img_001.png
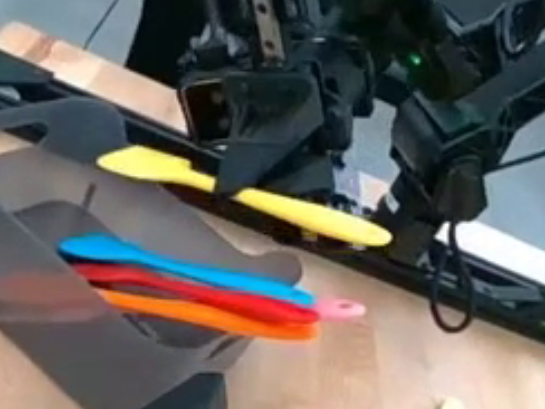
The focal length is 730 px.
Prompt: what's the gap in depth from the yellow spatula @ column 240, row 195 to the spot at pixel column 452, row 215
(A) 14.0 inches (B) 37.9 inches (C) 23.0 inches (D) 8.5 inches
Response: D

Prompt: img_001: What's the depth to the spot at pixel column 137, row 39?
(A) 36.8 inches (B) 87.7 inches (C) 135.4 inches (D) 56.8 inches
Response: A

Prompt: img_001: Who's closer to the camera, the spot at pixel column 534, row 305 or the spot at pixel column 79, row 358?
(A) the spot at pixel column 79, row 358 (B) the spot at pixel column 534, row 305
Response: A

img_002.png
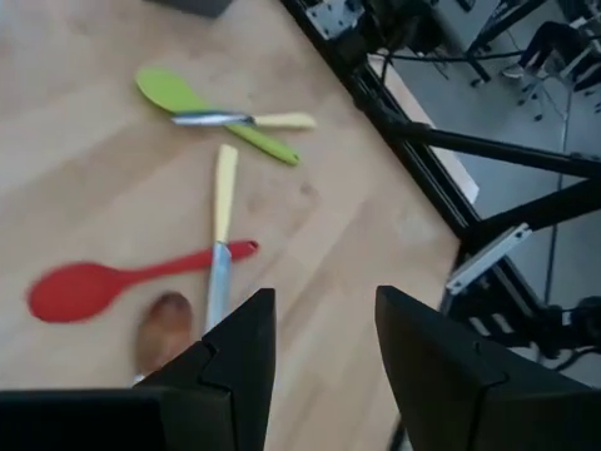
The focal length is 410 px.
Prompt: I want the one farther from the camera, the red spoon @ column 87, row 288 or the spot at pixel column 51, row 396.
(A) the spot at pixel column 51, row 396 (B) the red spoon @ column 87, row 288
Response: B

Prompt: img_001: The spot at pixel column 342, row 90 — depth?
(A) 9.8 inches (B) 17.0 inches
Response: B

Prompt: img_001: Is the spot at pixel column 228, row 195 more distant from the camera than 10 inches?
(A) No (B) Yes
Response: B

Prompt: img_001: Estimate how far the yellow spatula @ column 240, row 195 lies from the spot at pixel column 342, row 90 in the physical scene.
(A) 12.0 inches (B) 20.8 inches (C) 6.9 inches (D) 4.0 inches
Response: D

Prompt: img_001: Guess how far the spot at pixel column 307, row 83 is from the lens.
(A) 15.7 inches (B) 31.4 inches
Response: A

